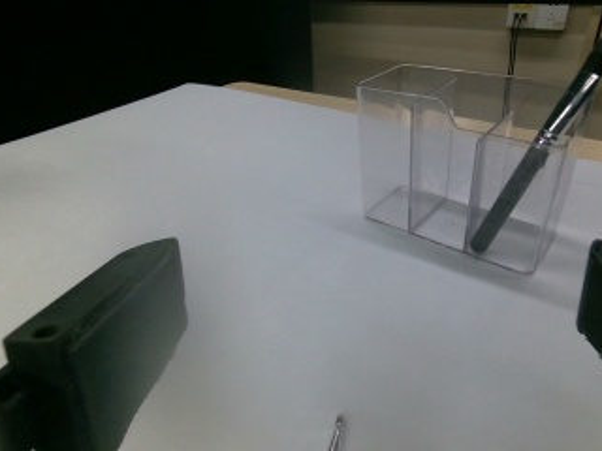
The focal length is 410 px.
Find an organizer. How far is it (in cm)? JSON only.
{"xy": [450, 121], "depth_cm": 22.6}
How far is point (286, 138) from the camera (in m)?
0.452
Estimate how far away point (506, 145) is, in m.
0.213
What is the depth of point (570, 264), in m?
0.256
